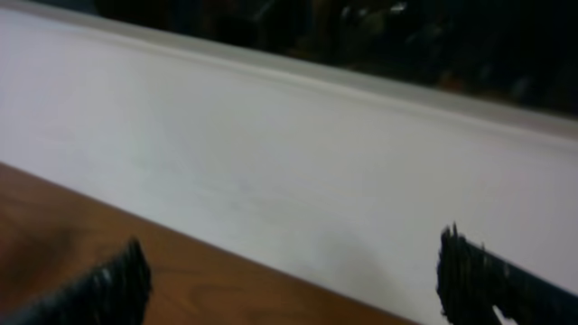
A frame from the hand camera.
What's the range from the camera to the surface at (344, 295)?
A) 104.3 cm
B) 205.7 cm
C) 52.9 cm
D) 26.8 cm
C
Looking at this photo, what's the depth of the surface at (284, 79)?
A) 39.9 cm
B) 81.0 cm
A
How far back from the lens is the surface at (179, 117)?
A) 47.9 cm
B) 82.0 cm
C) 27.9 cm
A
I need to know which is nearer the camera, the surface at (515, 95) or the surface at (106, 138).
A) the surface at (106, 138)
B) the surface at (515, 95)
B
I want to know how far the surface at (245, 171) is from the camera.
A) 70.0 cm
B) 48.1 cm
B
